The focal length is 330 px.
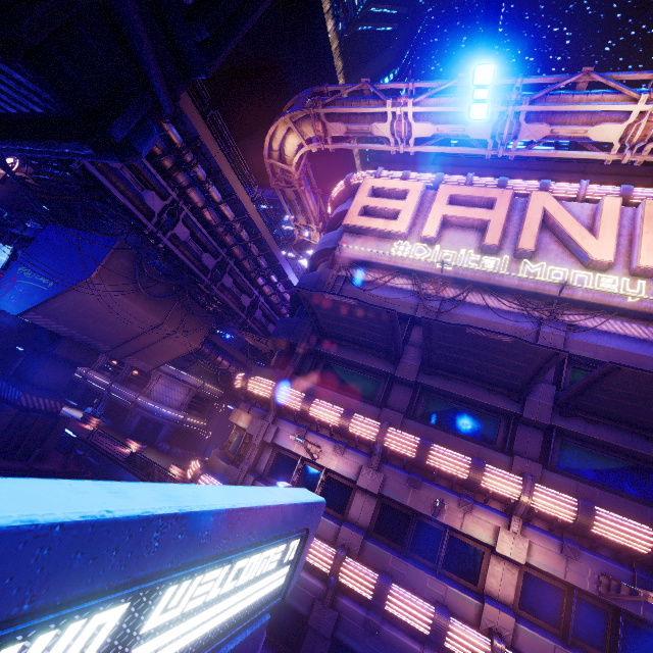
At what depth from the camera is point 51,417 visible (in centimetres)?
2109

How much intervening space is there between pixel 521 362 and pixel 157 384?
131ft

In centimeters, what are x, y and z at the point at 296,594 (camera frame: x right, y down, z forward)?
(-109, 970, 1182)

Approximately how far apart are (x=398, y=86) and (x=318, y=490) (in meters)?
20.2

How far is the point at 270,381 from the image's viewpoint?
15.2m

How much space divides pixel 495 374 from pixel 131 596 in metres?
13.2

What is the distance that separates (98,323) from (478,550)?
23571 millimetres

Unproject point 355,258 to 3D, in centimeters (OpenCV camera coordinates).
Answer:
(148, -346, 1664)

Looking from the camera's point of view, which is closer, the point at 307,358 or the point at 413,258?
the point at 413,258

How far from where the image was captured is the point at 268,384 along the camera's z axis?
14.9 m

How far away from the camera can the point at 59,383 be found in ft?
70.8

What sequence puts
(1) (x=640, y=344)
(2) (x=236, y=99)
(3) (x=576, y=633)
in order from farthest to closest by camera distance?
1. (2) (x=236, y=99)
2. (1) (x=640, y=344)
3. (3) (x=576, y=633)

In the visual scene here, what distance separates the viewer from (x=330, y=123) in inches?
730

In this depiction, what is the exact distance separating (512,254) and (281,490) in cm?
1510

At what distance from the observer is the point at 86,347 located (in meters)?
22.1

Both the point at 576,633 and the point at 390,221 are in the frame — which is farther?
the point at 390,221

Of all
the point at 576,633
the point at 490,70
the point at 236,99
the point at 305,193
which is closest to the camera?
the point at 490,70

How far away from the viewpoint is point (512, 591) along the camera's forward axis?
10680 mm

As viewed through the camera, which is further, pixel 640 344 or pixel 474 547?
pixel 640 344

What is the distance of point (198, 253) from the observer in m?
20.1

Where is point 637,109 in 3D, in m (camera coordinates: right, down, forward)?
(12.01, -8.38, 12.62)

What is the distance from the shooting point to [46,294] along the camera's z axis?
18344mm

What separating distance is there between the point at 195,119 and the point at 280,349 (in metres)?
11.9
